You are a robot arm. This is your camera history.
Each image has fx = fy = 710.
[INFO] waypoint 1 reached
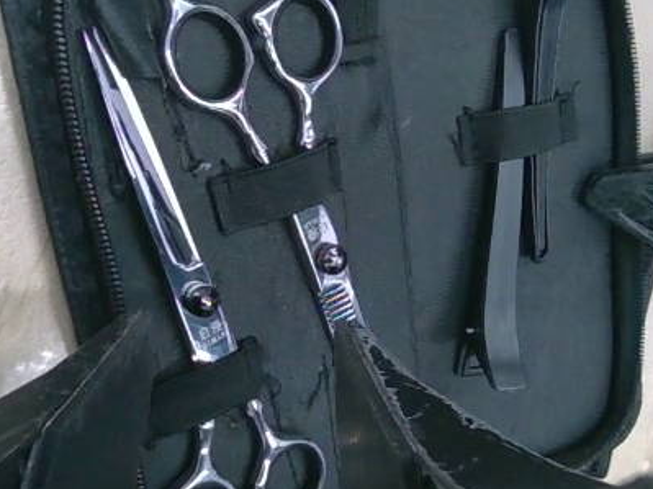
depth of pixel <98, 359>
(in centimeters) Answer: 11.0cm
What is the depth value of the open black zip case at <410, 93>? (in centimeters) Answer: 21.3cm
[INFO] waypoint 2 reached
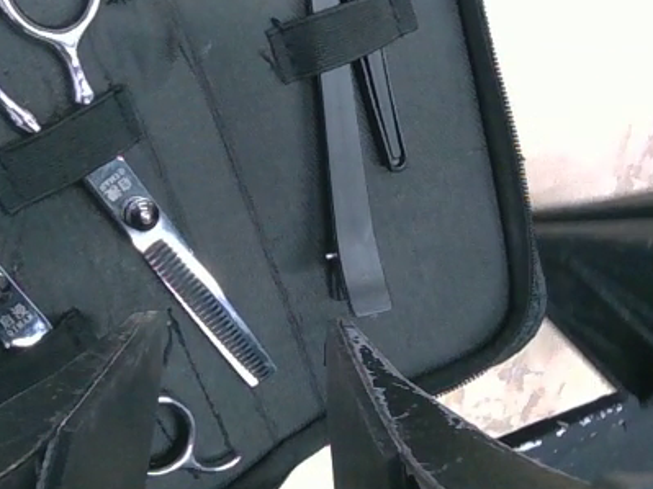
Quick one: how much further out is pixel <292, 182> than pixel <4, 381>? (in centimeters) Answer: 4.0cm
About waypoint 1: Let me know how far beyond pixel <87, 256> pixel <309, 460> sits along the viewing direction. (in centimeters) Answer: 5.2cm
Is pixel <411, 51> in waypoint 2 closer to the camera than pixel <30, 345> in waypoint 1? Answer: no
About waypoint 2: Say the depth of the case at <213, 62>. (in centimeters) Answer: 19.5cm
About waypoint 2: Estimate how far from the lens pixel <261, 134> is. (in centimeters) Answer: 20.7cm
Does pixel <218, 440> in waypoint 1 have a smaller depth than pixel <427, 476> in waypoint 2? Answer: no
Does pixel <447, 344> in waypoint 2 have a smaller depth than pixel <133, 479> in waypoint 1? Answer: no
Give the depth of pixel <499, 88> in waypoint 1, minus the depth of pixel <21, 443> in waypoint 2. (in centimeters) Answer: 15.1cm
